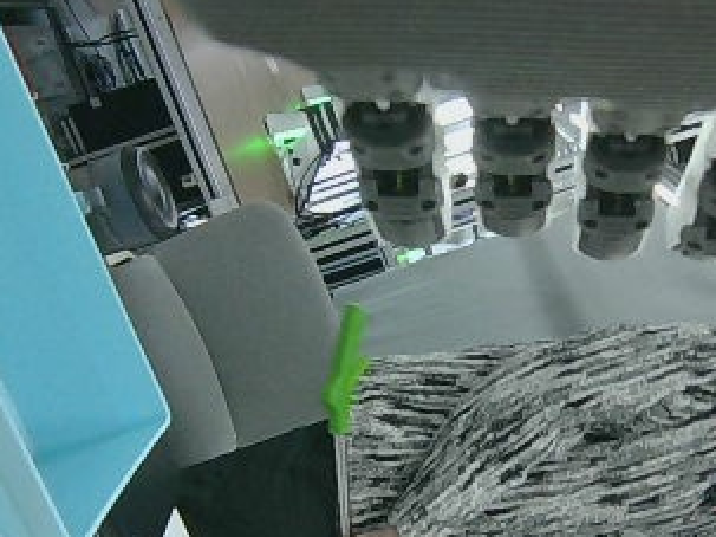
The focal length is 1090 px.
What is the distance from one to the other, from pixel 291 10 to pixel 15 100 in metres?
0.732

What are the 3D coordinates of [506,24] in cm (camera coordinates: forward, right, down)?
(8.8, 1.2, -1.9)

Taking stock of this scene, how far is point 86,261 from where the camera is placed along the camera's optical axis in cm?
80.1

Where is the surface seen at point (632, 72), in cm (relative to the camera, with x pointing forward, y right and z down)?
(9.0, 2.3, -1.6)

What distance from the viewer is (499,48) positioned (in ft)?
0.299

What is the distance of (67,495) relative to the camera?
0.703 m

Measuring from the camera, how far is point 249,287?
2.089m

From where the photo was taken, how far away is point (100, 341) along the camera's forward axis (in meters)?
0.811

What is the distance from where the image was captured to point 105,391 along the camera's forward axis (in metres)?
0.819

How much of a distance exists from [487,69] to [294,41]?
17mm

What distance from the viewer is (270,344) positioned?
210.3 cm

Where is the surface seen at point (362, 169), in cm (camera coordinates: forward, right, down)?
(20.7, 0.1, -1.8)

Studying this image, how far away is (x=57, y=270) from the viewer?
2.638ft

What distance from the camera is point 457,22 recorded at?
8.9 cm
